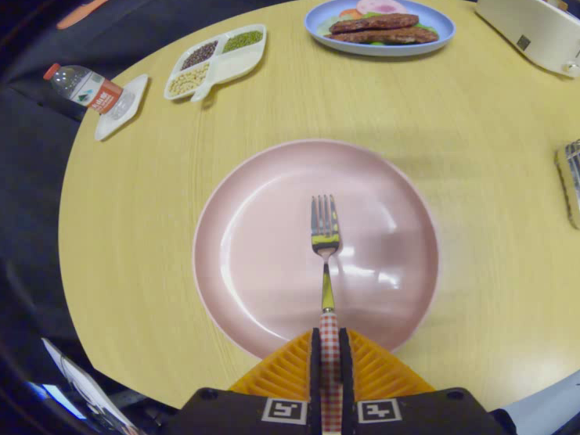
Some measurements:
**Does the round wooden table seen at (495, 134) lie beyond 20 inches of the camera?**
No.

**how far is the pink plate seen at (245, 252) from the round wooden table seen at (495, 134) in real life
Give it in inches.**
10.9 inches.

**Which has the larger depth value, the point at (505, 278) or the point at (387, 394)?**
The point at (505, 278).

